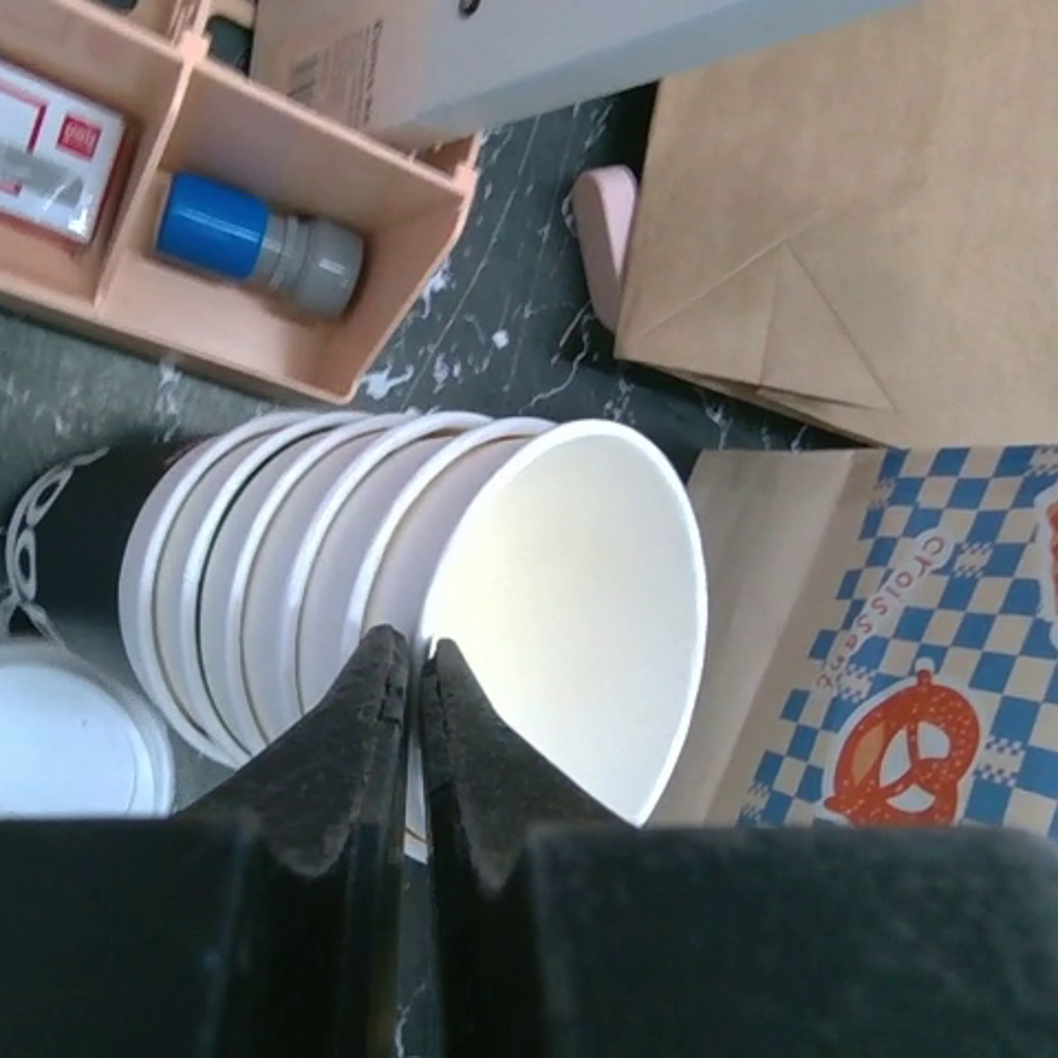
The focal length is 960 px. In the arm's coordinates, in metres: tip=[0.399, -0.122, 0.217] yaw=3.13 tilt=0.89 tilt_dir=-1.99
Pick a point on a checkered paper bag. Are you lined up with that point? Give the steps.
Checkered paper bag: pixel (1045, 638)
Where the gripper would land if it went straight down: (160, 545)
Offset right in the image ≈ 0.197 m
Offset up in the image ≈ -0.017 m
Image right, in the arm's axes = (cos(yaw), sin(yaw)) = (cos(3.13), sin(3.13)) = (-1.000, 0.012)
Image up, in the arm's axes = (-sin(yaw), cos(yaw)) = (-0.012, -1.000)
Move = offset right × image right + offset up × image up = 0.197 × (-1.000, 0.012) + (-0.017) × (-0.012, -1.000) = (-0.197, 0.019) m
Goal = tip + move = (0.399, -0.122) + (-0.197, 0.019) = (0.202, -0.103) m
Distance to move = √((-0.197)² + 0.019²) = 0.198 m
Lined up (within 0.02 m)? 0.198 ≥ 0.02, so no
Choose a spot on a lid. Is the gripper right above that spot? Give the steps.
Lid: pixel (214, 219)
Where the gripper would land if it went straight down: (160, 545)
Offset right in the image ≈ 0.013 m
Offset up in the image ≈ 0.104 m
Image right, in the arm's axes = (cos(yaw), sin(yaw)) = (cos(3.13), sin(3.13)) = (-1.000, 0.012)
Image up, in the arm's axes = (-sin(yaw), cos(yaw)) = (-0.012, -1.000)
Move = offset right × image right + offset up × image up = 0.013 × (-1.000, 0.012) + 0.104 × (-0.012, -1.000) = (-0.014, -0.104) m
Goal = tip + move = (0.399, -0.122) + (-0.014, -0.104) = (0.385, -0.226) m
Distance to move = √((-0.014)² + (-0.104)²) = 0.105 m
Lined up (within 0.02 m)? 0.105 ≥ 0.02, so no
